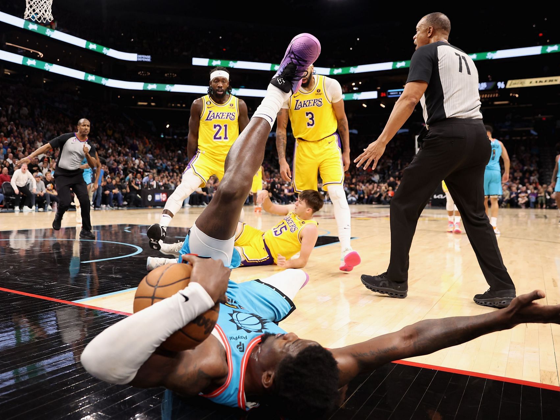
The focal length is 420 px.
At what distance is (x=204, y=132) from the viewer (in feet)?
17.8

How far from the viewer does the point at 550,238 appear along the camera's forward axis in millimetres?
7346

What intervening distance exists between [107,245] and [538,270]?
5.09 metres

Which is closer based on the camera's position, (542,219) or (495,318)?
(495,318)

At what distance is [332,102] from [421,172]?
173 cm

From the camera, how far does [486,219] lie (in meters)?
3.05

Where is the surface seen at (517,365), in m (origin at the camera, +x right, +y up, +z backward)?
(1.10, -0.72, -1.97)

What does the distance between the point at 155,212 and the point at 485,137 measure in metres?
11.5

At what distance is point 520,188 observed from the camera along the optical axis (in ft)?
70.0

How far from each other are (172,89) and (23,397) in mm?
28177

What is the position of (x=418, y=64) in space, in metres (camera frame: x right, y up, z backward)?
(0.97, 1.02, -2.96)

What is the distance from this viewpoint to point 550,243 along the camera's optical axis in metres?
6.63

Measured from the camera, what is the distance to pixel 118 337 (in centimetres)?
119

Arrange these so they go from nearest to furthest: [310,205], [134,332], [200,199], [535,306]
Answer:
[134,332] → [535,306] → [310,205] → [200,199]

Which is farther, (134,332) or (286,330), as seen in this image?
(286,330)

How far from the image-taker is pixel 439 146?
298 cm

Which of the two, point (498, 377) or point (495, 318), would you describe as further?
point (498, 377)

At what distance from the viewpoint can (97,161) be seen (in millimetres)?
6901

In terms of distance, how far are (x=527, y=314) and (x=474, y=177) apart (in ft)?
5.77

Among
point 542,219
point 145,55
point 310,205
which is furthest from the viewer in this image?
point 145,55

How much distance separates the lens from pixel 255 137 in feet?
6.99

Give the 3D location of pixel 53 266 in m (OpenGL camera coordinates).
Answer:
(-2.17, -0.54, -4.03)

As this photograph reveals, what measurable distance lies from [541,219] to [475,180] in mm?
11204
